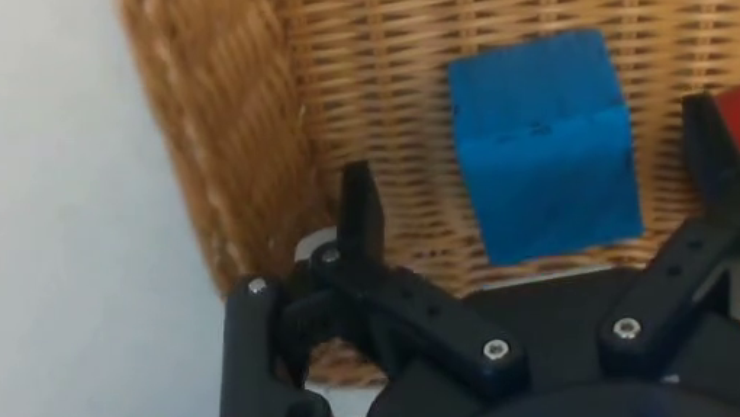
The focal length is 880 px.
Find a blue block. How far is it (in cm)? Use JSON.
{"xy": [541, 118], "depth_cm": 25.1}
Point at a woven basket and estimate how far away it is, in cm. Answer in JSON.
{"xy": [296, 28], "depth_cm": 28.8}
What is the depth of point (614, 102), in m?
0.25
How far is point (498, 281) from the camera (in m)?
0.34
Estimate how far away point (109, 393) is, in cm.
43.3
